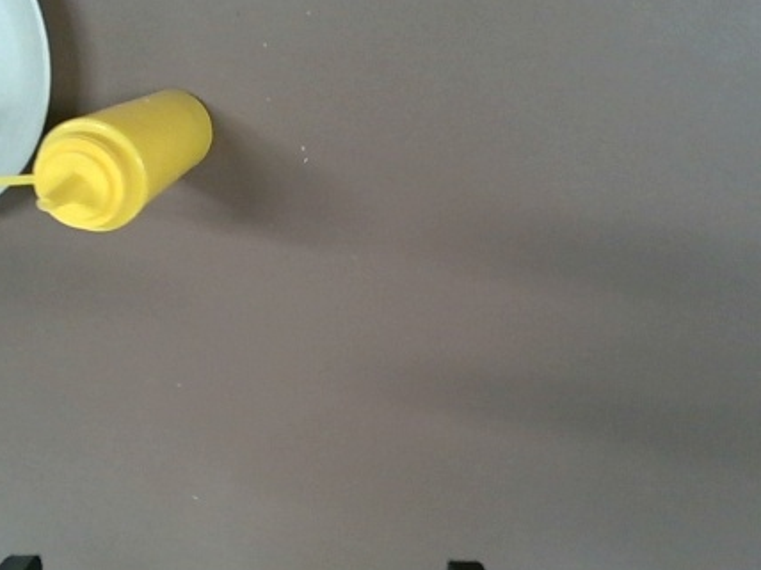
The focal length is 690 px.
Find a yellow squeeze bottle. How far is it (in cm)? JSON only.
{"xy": [104, 164], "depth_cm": 27.4}
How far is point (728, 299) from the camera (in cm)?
41.2
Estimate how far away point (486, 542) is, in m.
0.505
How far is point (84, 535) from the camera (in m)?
0.550
